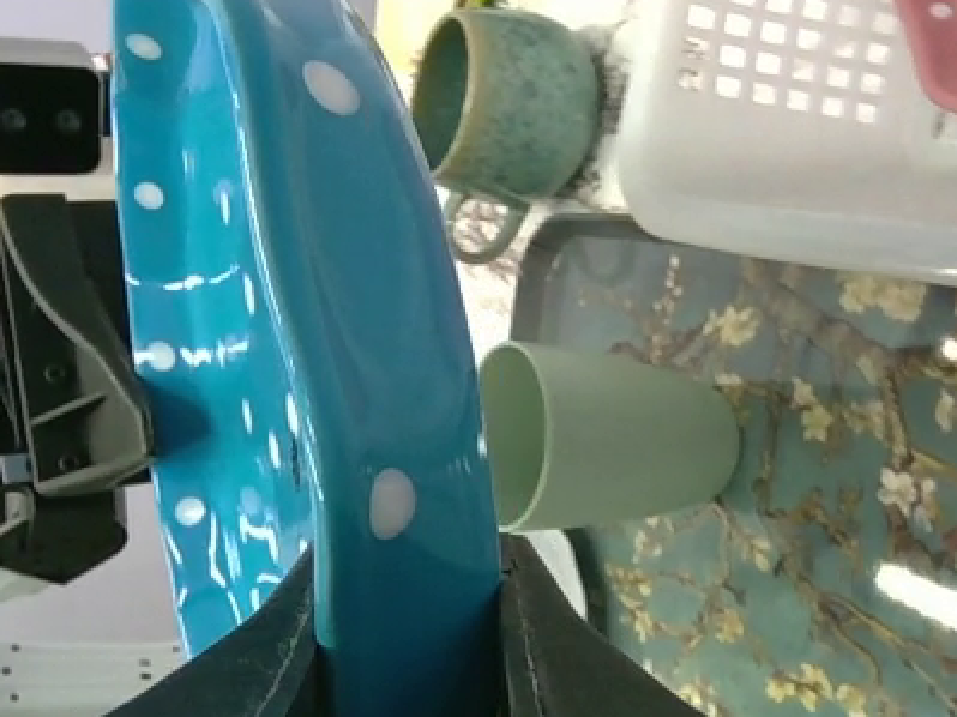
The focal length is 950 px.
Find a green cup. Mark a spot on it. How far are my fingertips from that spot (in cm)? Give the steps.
Where the fingertips would meet: at (428, 554), depth: about 14.9 cm
Green cup: at (504, 89), depth: about 49.5 cm
Forward = object depth - fingertip depth = 49.5 - 14.9 = 34.6 cm
Right of the fingertips: about 2.6 cm
Down from the fingertips: about -19.8 cm
Total distance = sqrt(forward^2 + right^2 + down^2) = sqrt(34.6^2 + 2.6^2 + (-19.8)^2) = 39.9 cm
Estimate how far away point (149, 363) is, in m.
0.262
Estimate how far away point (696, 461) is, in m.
0.399
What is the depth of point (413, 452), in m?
0.110
